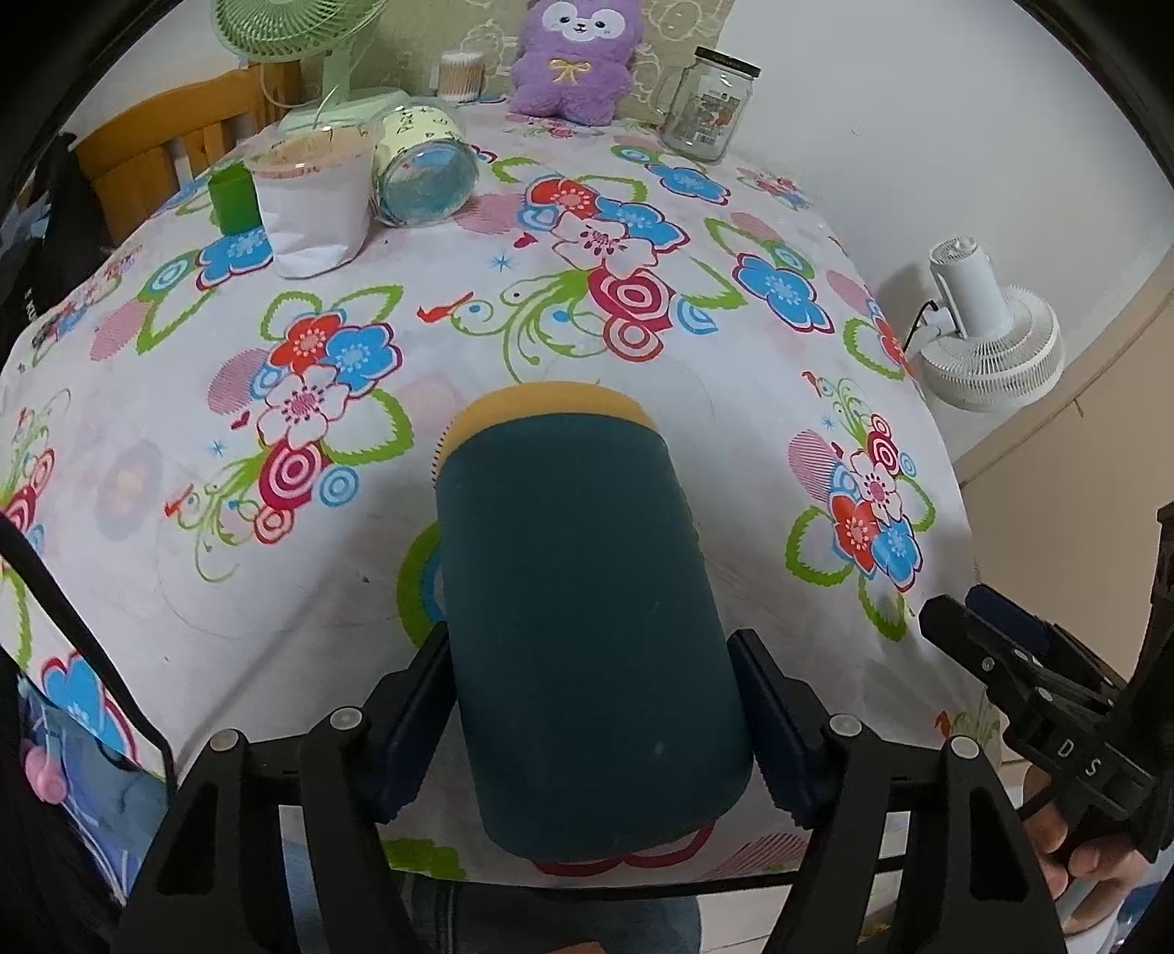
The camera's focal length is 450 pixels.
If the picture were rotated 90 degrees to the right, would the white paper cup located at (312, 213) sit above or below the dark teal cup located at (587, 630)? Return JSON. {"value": "above"}
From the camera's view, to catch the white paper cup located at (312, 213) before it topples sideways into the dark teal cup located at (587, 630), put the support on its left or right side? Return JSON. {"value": "right"}
